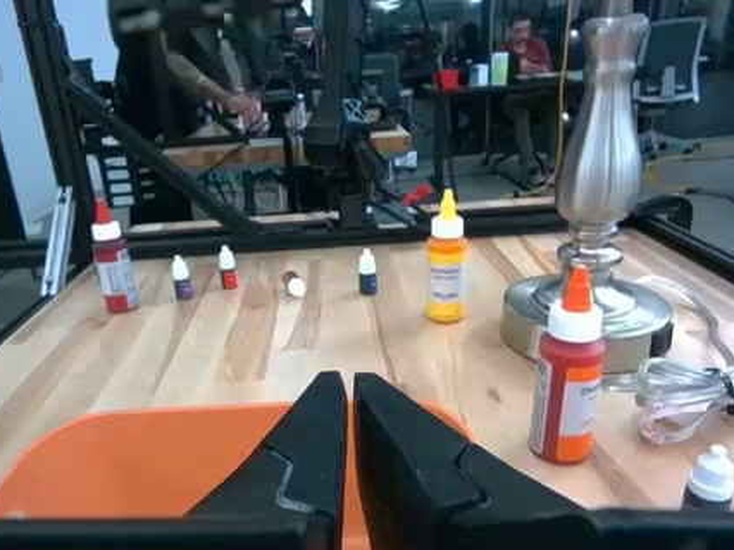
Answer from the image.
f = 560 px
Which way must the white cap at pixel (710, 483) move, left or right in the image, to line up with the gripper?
Left
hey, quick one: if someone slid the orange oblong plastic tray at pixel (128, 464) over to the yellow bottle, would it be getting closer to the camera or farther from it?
Farther
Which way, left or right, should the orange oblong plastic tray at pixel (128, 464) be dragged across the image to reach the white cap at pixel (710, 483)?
Right
